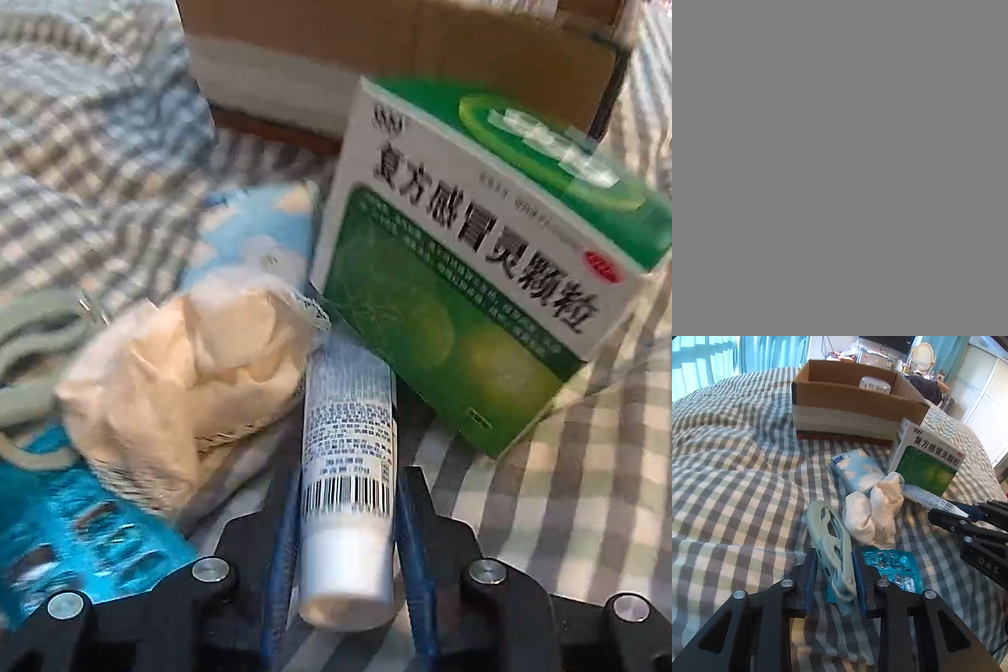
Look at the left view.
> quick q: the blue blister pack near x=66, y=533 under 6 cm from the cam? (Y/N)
N
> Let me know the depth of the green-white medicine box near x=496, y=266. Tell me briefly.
Roughly 10.7 cm from the viewpoint.
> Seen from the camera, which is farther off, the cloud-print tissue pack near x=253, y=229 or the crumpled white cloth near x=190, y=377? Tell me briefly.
It would be the cloud-print tissue pack.
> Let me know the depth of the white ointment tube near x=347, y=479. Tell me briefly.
10.5 cm from the camera.
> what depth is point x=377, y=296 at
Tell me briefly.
Roughly 14.2 cm.
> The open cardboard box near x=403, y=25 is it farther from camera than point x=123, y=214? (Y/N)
N
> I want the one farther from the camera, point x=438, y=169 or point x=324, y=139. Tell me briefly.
Point x=324, y=139, by depth.
